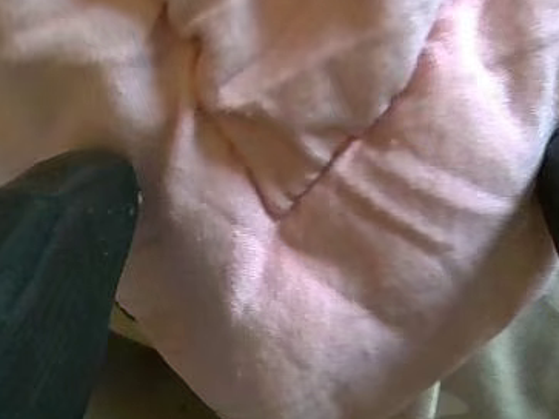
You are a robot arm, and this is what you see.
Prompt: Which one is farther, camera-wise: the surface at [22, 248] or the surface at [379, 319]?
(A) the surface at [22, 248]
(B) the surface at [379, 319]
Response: (B) the surface at [379, 319]

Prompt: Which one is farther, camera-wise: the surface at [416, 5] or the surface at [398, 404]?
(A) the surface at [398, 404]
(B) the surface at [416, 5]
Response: (A) the surface at [398, 404]

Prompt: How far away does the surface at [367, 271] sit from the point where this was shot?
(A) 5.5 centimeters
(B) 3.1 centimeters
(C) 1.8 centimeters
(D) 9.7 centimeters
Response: (D) 9.7 centimeters

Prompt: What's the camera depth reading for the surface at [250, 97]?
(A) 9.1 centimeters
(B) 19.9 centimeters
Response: (A) 9.1 centimeters

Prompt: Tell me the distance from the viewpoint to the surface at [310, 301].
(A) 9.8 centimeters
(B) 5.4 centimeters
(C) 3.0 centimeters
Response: (A) 9.8 centimeters

